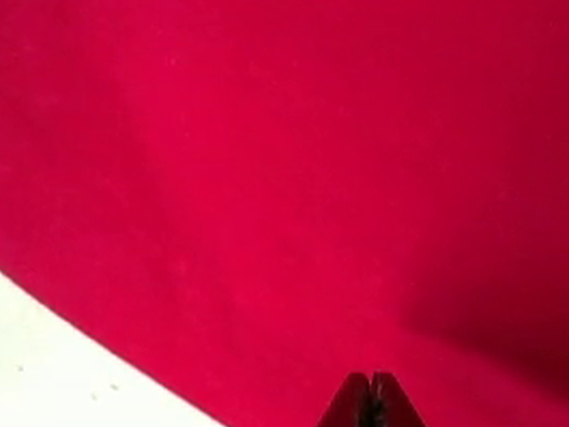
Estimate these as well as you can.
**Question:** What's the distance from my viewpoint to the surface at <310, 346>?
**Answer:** 177 millimeters

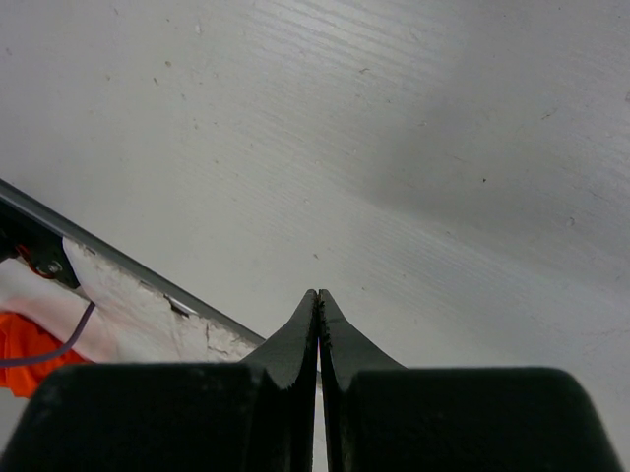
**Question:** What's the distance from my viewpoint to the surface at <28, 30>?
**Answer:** 217 millimeters

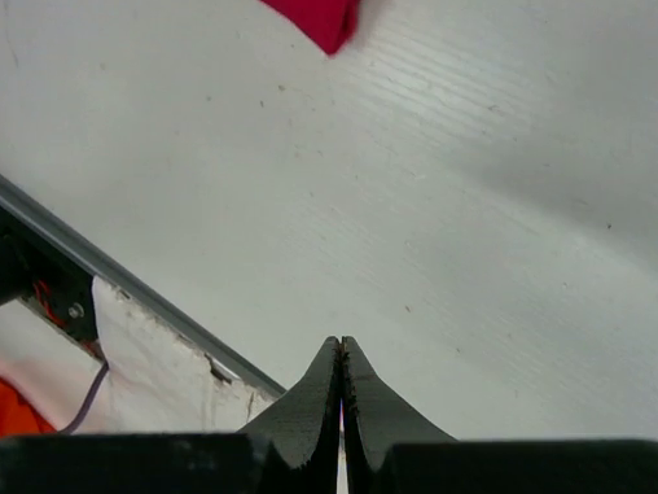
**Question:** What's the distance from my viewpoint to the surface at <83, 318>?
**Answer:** 431 millimeters

